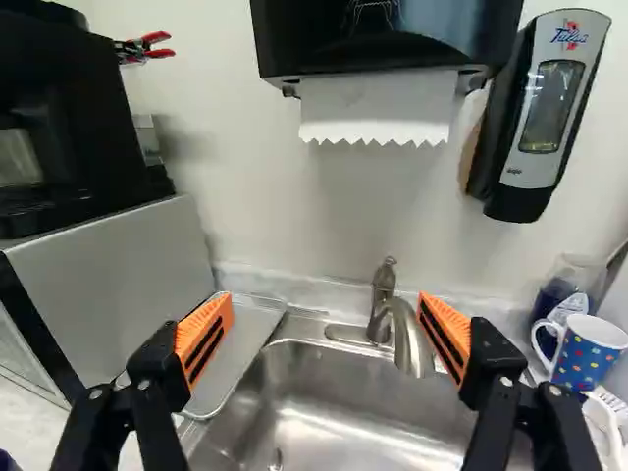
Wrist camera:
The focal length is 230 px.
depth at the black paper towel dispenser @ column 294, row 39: 10.5 inches
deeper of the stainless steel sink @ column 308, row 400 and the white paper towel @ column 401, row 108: the stainless steel sink
